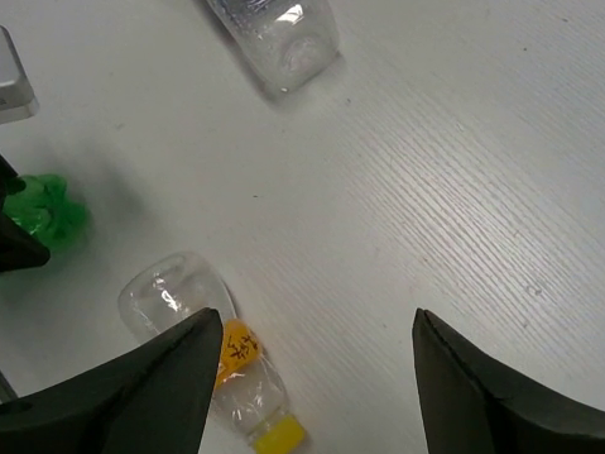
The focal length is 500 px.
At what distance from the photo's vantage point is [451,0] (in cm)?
36.5

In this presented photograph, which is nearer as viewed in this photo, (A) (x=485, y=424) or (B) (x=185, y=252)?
(A) (x=485, y=424)

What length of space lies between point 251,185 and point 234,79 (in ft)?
0.290

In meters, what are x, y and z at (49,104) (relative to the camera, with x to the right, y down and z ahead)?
(-0.214, -0.103, 0.442)

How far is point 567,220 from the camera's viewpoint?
0.312m

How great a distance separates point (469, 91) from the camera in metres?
0.348

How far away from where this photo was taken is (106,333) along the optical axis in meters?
0.383

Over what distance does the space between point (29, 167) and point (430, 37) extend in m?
0.341

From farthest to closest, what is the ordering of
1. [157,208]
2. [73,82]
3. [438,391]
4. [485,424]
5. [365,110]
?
[73,82]
[157,208]
[365,110]
[438,391]
[485,424]

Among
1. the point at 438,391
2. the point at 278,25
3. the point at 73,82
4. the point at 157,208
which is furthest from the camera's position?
the point at 73,82

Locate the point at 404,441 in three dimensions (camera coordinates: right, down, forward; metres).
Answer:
(0.067, 0.140, 0.309)

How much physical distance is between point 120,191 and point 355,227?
0.630 ft

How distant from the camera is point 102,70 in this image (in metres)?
0.434

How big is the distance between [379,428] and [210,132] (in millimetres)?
252

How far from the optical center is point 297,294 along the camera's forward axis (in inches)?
13.75

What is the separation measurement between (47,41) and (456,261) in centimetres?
39.5

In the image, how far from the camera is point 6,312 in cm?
41.1

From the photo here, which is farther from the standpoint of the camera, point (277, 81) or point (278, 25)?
point (277, 81)

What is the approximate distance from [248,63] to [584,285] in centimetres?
29.2

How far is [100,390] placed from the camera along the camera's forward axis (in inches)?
3.38

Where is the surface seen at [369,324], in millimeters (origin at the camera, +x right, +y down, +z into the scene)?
(46, 66, 331)

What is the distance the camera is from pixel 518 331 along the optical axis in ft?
1.001

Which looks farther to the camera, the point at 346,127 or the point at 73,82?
the point at 73,82
